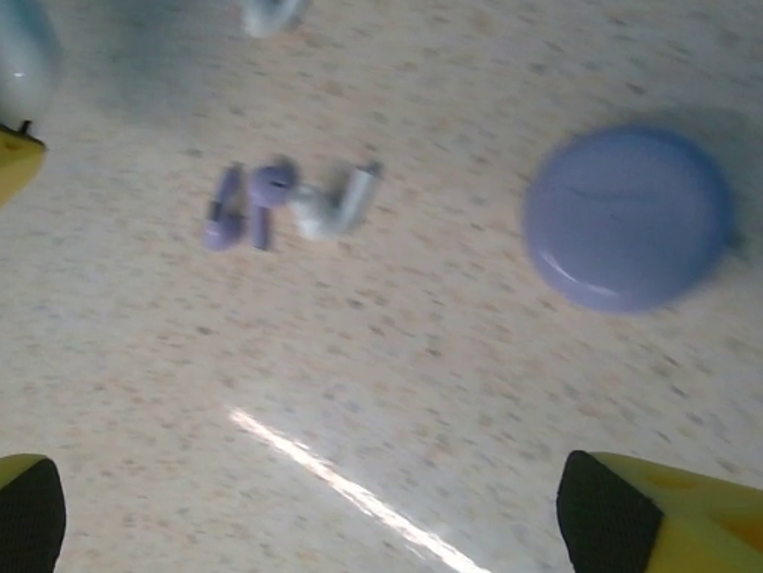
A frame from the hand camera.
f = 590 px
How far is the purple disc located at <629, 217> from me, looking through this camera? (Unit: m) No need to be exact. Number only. 0.14
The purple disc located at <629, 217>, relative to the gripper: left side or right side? right
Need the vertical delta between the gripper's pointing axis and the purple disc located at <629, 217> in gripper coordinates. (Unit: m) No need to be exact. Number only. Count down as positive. -0.02
